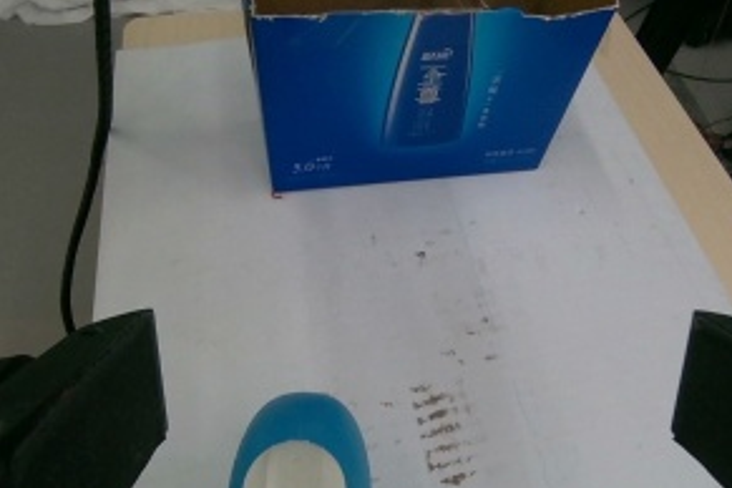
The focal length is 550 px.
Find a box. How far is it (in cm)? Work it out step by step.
Location: (416, 86)
Edge pixels: (260, 95), (572, 95)
Size in pixels = 572 − 260 = 312 px
True size ≈ 24.3 cm
Distance from the camera = focal length × true size ÷ size in pixels = 550 × 24.3 ÷ 312 = 42.8 cm
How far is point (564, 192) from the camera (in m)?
0.496
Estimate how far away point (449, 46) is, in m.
0.373
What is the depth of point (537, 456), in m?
0.373
